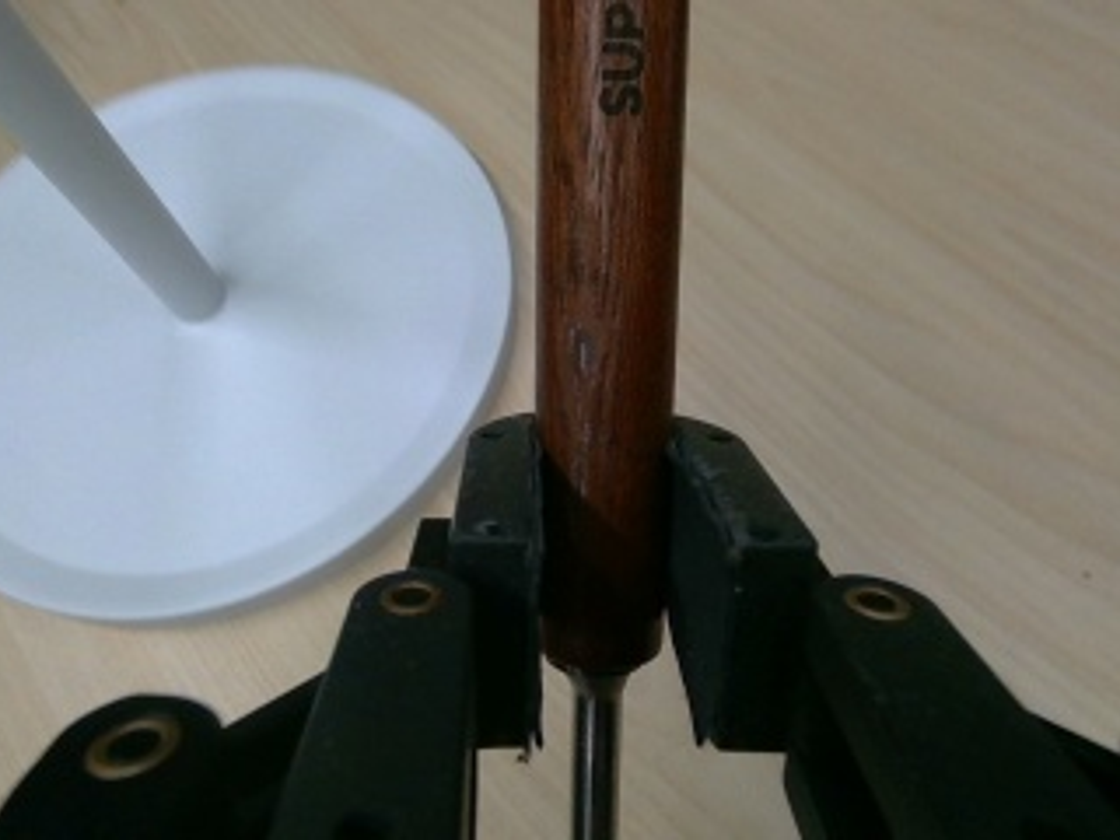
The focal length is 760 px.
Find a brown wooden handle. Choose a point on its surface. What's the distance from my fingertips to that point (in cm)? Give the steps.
Where the fingertips would meet: pixel (584, 464), depth ≈ 11.2 cm
Brown wooden handle: pixel (610, 43), depth ≈ 7.4 cm
Forward = object depth - fingertip depth = 7.4 - 11.2 = -3.8 cm
Right of the fingertips ≈ 0.0 cm
Down from the fingertips ≈ -4.3 cm
Distance = sqrt(forward^2 + right^2 + down^2) = sqrt((-3.8)^2 + 0.0^2 + (-4.3)^2) = 5.7 cm
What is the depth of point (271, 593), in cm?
21.1
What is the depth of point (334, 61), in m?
0.310
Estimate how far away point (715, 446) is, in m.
0.080
